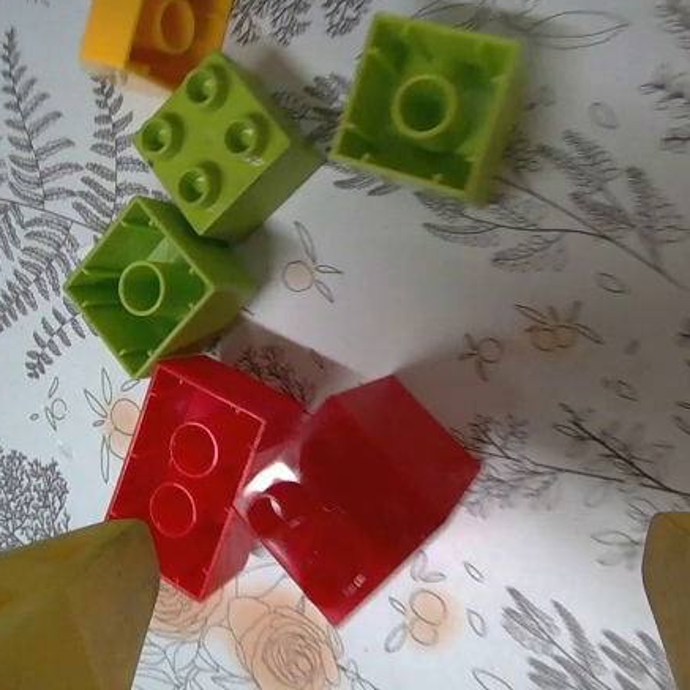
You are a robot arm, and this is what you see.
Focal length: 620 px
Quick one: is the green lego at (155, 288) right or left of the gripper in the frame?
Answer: Left
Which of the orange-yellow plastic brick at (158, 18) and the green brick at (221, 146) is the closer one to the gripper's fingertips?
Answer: The green brick
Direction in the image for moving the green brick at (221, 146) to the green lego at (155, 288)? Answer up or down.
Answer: Down
